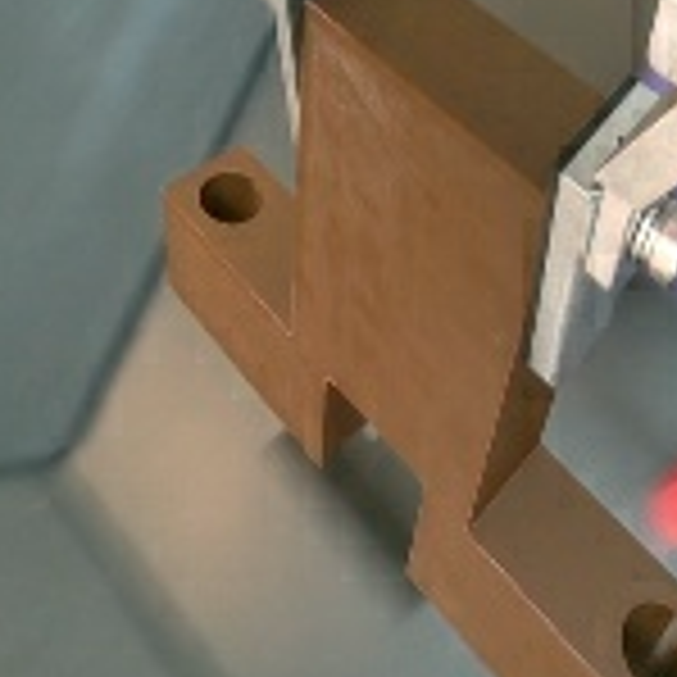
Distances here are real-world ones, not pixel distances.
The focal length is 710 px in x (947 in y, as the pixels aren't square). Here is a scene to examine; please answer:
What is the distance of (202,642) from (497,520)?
1.232ft

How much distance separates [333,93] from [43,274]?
406mm

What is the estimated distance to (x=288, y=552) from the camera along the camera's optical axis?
48.5 cm

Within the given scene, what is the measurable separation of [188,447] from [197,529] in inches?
1.75

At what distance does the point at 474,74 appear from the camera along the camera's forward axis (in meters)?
0.151

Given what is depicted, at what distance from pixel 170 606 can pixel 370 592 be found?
15.7cm

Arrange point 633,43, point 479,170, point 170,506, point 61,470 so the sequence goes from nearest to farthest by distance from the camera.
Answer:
point 479,170, point 633,43, point 170,506, point 61,470

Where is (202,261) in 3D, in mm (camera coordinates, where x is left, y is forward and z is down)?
(45, 240, -19)

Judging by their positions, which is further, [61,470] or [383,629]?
[61,470]

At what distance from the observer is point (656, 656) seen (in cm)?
18.2

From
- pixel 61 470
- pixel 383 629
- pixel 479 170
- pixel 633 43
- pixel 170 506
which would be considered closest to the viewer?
pixel 479 170

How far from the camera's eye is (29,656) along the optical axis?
1.623ft

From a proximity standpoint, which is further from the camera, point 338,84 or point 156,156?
point 156,156

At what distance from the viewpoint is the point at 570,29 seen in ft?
1.370

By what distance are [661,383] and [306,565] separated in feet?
0.798

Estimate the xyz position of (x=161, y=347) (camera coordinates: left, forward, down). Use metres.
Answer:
(0.128, 0.532, 0.005)

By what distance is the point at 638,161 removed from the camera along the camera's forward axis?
0.368 ft

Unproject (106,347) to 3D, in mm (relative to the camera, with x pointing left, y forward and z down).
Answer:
(169, 538, 5)

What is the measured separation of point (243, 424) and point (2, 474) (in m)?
0.197

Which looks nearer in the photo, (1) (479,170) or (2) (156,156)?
(1) (479,170)

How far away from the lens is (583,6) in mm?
414

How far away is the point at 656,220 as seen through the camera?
11.7 centimetres

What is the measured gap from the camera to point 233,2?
1.585ft
